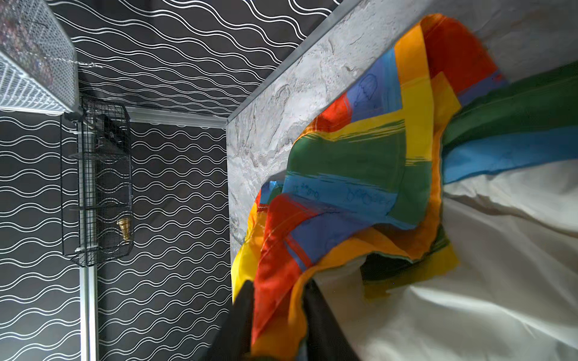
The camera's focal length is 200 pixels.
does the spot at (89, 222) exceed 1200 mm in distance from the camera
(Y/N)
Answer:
N.
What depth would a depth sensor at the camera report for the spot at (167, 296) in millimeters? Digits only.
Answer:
661
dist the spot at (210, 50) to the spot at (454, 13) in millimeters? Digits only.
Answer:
369
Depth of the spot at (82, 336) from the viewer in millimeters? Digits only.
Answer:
533
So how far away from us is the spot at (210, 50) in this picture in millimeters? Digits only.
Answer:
387
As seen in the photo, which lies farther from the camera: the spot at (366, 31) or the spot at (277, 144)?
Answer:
spot at (277, 144)
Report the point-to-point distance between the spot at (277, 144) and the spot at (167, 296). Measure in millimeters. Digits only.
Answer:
616
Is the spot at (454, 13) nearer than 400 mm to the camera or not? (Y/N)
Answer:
Y.
